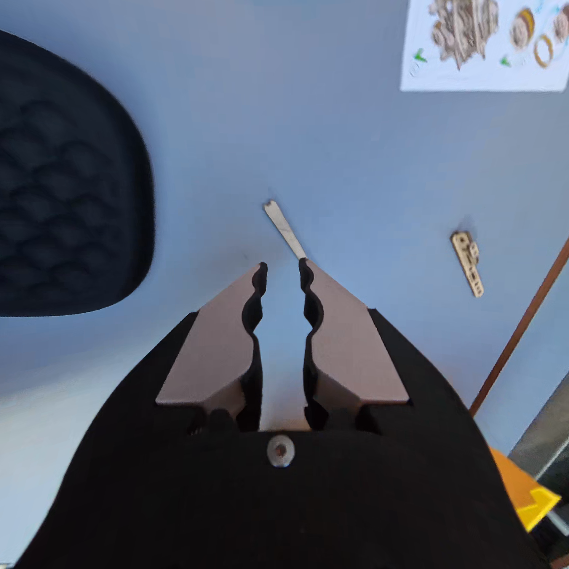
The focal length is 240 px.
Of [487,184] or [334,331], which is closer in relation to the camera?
[334,331]

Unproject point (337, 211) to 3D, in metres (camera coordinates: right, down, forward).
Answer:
(0.038, -0.052, 0.170)

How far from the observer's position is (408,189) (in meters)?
0.18

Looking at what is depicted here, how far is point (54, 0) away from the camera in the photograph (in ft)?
0.33

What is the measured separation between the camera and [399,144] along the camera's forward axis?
6.44 inches

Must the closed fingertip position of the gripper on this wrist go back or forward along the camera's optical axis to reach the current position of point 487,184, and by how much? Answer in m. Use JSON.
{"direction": "forward", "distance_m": 0.042}

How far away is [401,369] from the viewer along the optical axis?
0.235 ft

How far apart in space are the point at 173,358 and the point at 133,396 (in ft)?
0.05

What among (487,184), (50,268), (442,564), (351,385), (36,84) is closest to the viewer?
(442,564)

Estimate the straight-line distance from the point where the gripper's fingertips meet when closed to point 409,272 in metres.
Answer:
0.12

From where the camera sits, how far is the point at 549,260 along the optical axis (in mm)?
252

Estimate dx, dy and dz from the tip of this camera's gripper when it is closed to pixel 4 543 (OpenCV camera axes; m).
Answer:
(-0.239, 0.235, 0.052)

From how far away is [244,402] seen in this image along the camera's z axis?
2.99 inches

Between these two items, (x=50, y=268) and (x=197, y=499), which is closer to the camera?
(x=197, y=499)

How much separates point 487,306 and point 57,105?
36.1cm

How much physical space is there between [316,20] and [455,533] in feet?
0.66

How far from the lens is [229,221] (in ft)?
0.51

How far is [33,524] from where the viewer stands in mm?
206

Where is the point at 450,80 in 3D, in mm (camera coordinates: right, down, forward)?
(108, -133, 156)

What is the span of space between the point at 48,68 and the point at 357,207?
16.9cm

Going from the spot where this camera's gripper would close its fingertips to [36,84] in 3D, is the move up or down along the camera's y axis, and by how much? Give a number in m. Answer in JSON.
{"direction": "up", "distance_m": 0.067}

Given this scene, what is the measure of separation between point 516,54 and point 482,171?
0.07 metres

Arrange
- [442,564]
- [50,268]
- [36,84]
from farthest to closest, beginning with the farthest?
[50,268]
[36,84]
[442,564]

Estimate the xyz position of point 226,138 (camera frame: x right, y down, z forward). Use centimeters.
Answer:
(-3.3, -8.3, 13.6)

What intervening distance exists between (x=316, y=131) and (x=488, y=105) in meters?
0.13

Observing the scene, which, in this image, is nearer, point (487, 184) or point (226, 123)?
point (226, 123)

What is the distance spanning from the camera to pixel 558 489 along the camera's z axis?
3.44 meters
